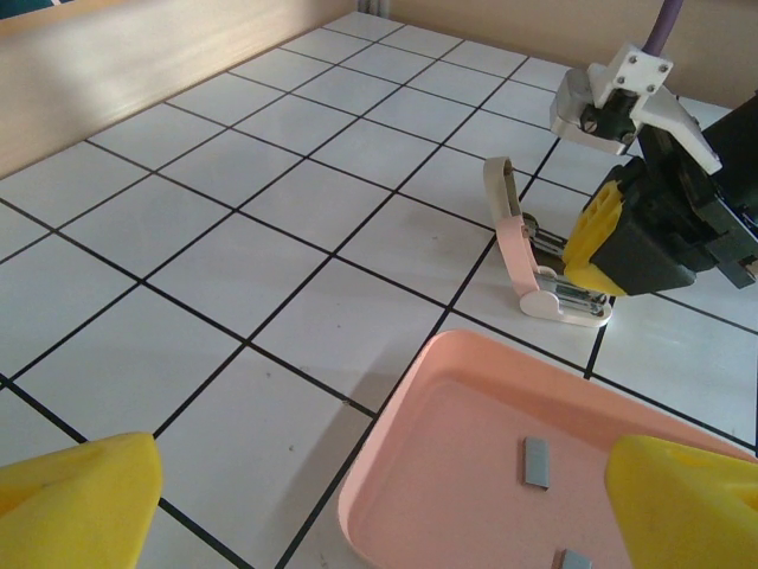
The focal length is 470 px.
The gripper-frame move from the fingertips to the pink tray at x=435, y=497 is three centimetres right, thirteen centimetres down and ten centimetres forward.
